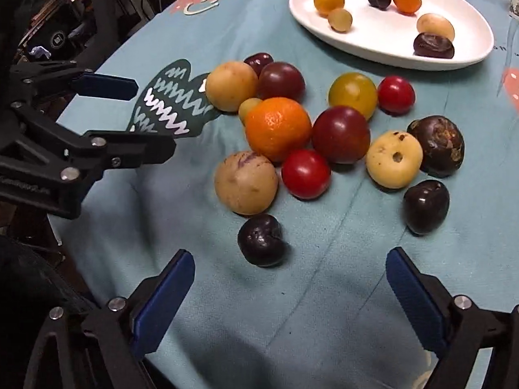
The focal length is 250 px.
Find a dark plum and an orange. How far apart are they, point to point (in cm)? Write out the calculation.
Dark plum: at (262, 239), depth ≈ 14.4 cm
Orange: at (277, 128), depth ≈ 15.5 cm
Gap across the image ≈ 6.8 cm
Depth gap = 15.5 - 14.4 = 1.1 cm
Straight-line distance = sqrt(gap across the image^2 + depth gap^2) = sqrt(6.8^2 + 1.1^2) = 6.9 cm
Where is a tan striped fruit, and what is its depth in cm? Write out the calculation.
Location: (246, 183)
Edges: (216, 168), (275, 197)
Size in pixels = sqrt((275 - 216)^2 + (197 - 168)^2) = 66 px
Physical size ≈ 4.2 cm
Distance from the camera = focal length * physical size / size in pixels = 250 * 4.2 / 66 = 15.9 cm
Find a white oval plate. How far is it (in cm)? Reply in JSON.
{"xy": [382, 32], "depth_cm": 23.4}
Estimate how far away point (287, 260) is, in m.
0.154
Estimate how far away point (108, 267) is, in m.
0.165
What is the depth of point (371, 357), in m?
0.118
